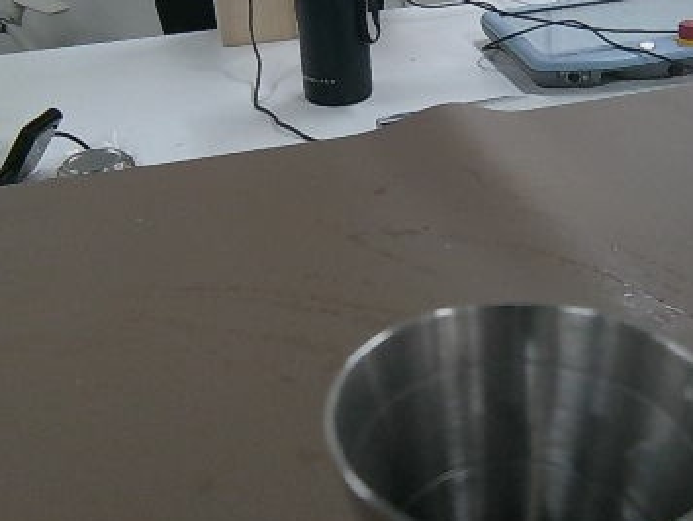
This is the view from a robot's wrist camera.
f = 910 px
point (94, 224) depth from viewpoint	49 cm.
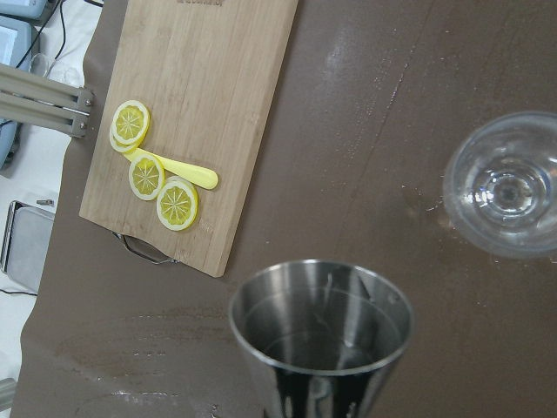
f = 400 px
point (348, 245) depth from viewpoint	41 cm.
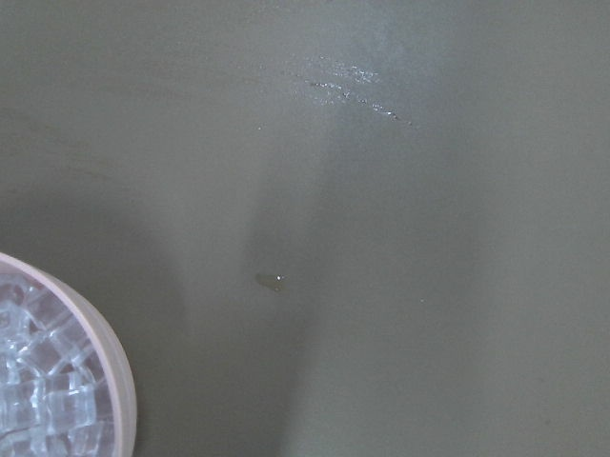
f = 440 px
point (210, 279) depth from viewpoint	32 cm.
